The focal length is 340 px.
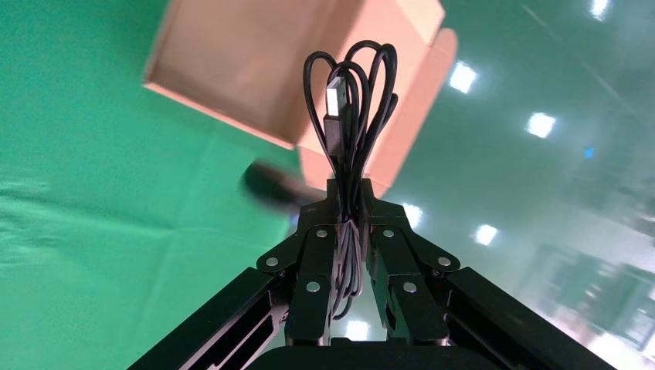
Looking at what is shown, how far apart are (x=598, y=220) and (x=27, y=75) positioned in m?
1.328

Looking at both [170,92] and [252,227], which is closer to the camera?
[170,92]

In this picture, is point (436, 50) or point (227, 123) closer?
point (227, 123)

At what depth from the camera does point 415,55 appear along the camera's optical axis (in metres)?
0.508

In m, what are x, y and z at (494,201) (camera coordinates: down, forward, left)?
(0.028, 0.738, -0.363)

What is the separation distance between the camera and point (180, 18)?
363 millimetres

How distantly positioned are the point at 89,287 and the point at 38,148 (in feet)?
0.582

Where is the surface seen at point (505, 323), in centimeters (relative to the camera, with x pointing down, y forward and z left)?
(3.2, 7.9, -4.1)

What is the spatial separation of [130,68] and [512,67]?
0.621 m

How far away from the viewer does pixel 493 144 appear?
671mm

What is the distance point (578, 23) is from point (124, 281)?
91.5 cm

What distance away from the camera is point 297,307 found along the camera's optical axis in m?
0.082

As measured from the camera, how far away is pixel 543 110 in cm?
70.9

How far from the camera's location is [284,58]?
0.431 metres

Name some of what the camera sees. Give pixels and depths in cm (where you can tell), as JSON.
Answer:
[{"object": "mouse", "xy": [270, 184]}, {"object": "box", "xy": [248, 62], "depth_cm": 41.1}]

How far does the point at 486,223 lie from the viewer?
75.3 centimetres

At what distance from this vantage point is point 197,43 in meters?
0.378

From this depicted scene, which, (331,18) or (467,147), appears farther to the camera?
(467,147)
